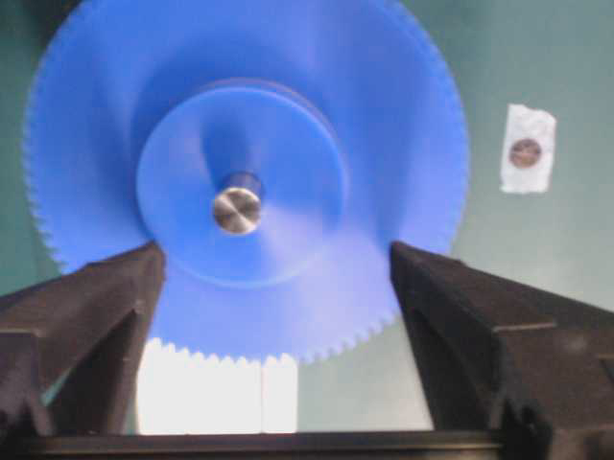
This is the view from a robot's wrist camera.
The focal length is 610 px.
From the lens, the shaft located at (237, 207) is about 5.4 inches away.
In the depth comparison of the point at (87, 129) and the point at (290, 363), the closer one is the point at (87, 129).
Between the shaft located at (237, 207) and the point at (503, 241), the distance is 4.8 inches.
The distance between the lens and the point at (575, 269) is 8.9 inches.
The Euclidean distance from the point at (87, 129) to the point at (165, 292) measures 1.9 inches.
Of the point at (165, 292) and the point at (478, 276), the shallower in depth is the point at (478, 276).
